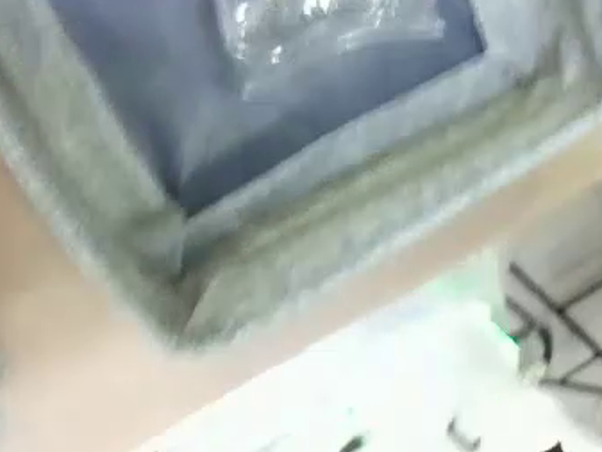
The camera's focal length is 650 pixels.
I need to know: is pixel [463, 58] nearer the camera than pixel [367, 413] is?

Yes.

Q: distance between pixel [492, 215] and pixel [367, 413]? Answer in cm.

25.1 cm.

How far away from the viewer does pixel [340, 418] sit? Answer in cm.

62.8 cm.

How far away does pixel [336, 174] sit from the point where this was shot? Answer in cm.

35.3 cm.

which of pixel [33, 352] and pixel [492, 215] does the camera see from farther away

Pixel [492, 215].

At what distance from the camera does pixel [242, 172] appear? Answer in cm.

33.5 cm.

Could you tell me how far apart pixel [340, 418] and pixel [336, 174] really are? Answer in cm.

35.4 cm.

